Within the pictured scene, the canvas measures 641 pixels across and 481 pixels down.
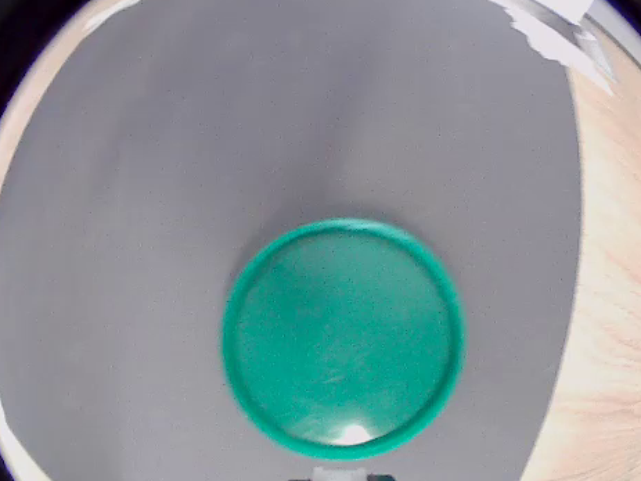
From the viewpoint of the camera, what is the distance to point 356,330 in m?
0.135

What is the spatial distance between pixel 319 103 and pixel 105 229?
10.7 centimetres

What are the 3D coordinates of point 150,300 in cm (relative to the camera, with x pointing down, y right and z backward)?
(2.1, -6.8, -13.8)

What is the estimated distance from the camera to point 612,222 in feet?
0.483

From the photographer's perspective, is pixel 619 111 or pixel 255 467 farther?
pixel 619 111

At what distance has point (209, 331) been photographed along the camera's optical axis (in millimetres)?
136

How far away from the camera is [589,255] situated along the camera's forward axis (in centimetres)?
14.4

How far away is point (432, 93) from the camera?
0.155 meters

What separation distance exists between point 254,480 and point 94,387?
83mm

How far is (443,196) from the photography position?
14.6 centimetres

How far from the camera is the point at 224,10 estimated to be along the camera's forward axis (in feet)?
0.550

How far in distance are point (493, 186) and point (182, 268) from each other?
12.8 centimetres

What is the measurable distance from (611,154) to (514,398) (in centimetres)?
15.4

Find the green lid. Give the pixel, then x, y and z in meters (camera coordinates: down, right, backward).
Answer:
(341,354), at (0.039, 0.007, -0.133)

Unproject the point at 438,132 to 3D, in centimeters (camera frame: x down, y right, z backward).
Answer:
(-4.7, 4.8, -15.2)

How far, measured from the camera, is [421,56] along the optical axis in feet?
0.524
